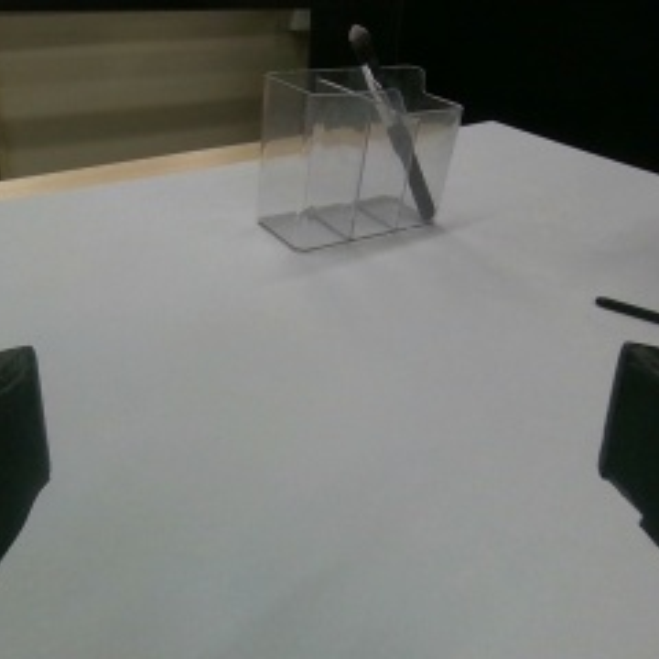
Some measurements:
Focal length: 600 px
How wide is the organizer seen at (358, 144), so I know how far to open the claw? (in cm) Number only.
13.0
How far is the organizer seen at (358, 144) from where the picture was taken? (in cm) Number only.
36.6
